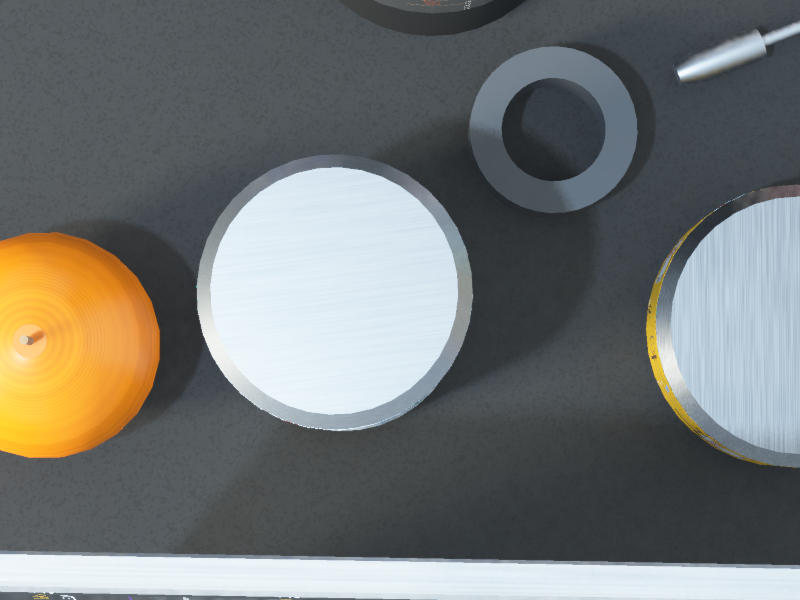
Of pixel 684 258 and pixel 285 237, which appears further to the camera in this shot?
pixel 684 258

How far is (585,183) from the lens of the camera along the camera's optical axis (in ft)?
2.319

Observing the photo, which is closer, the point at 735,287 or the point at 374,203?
the point at 374,203

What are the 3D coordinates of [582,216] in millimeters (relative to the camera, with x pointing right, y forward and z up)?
(57, 725, 26)

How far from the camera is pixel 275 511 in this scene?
0.720 m

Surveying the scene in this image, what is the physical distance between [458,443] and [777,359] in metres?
0.104

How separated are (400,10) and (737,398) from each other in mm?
154

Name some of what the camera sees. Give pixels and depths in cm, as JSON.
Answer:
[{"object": "can", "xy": [335, 292], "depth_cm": 61.4}]

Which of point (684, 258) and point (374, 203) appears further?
point (684, 258)

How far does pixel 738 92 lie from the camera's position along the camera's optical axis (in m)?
0.728

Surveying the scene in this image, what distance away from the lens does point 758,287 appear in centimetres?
68.9

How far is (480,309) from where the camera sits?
0.724 metres

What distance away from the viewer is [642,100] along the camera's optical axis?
72.8cm

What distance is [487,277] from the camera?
724 mm

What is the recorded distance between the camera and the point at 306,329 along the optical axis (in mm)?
613

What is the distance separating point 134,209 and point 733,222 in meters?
0.187

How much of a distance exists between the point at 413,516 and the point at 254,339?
0.422 feet

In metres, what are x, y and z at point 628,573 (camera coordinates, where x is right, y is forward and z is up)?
(0.051, 0.515, -0.061)
